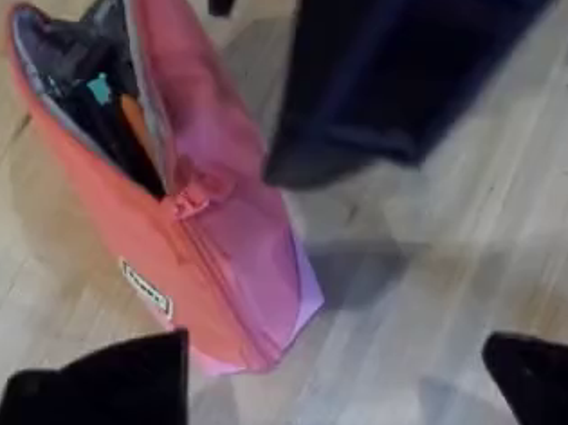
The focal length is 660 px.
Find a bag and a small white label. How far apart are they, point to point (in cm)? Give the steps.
Bag: at (152, 135), depth ≈ 31.5 cm
Small white label: at (136, 280), depth ≈ 33.7 cm
Gap in the image plane ≈ 6.9 cm
Depth gap = 33.7 − 31.5 = 2.2 cm
Distance = √(gap in the image plane² + depth gap²) = √(6.9² + 2.2²) = 7.2 cm
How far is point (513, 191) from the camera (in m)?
0.363
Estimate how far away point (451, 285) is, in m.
0.352
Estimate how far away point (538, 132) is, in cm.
37.1
